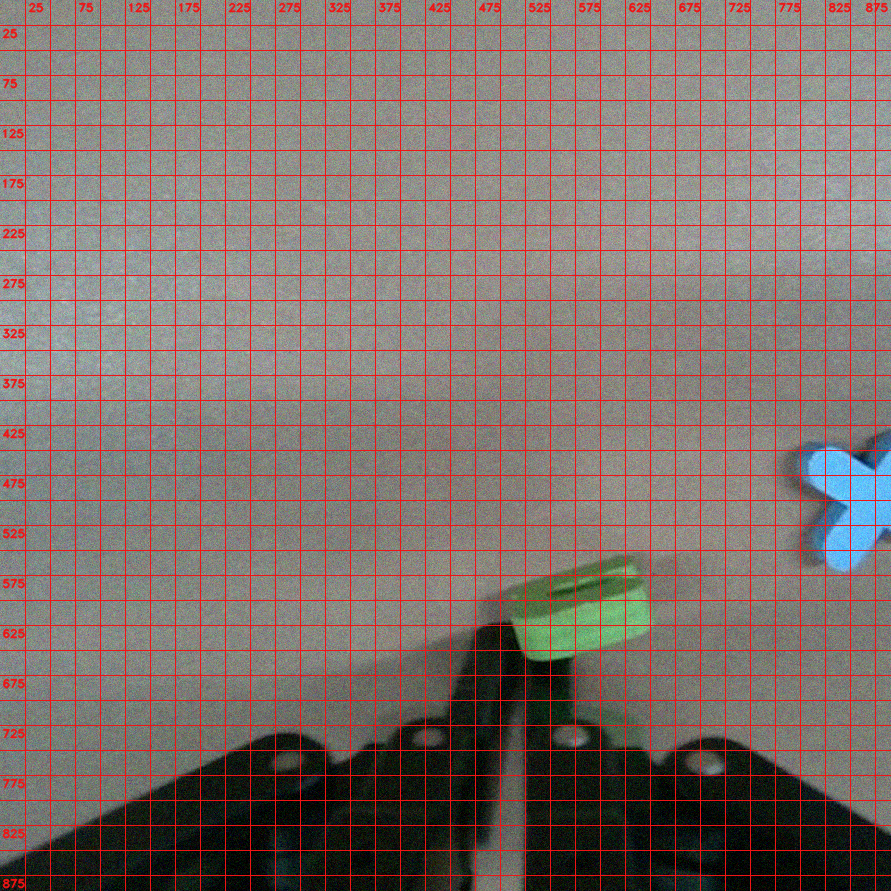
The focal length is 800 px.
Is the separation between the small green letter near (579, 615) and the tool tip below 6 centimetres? Yes
